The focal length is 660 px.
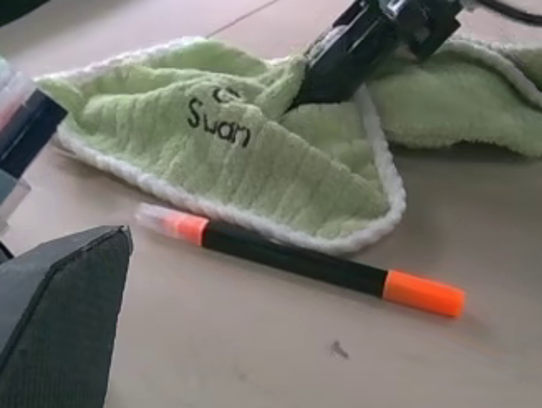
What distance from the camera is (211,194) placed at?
0.956 feet

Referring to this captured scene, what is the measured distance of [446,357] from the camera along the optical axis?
0.724 ft

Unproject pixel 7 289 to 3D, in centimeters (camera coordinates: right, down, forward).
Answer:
(-2.9, 1.0, 7.4)

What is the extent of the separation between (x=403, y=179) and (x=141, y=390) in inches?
6.43

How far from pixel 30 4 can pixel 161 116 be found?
0.228m

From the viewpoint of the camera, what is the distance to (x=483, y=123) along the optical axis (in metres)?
0.343

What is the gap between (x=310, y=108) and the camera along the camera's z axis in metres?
0.339

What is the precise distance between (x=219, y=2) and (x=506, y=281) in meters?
0.362

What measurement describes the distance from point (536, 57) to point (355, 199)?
15.6 cm

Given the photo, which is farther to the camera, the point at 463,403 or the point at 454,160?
the point at 454,160

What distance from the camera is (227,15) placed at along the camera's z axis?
50.4cm

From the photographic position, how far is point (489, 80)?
0.363m

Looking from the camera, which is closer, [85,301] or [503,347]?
[85,301]

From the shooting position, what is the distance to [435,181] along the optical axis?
31.1 centimetres

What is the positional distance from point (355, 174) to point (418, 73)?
86 mm

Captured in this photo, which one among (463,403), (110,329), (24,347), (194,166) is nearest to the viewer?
(24,347)

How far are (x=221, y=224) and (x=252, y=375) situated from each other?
0.077 metres

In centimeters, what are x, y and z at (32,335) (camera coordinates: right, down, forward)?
(-2.5, 1.4, 6.8)

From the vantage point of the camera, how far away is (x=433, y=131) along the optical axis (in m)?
0.336

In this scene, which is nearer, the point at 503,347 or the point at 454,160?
the point at 503,347

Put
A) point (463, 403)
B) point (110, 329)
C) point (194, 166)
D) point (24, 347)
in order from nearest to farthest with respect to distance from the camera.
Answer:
point (24, 347) < point (110, 329) < point (463, 403) < point (194, 166)

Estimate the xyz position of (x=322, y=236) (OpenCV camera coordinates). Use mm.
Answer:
(22, 13, 271)

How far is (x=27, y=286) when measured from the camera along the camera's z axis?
0.242 feet
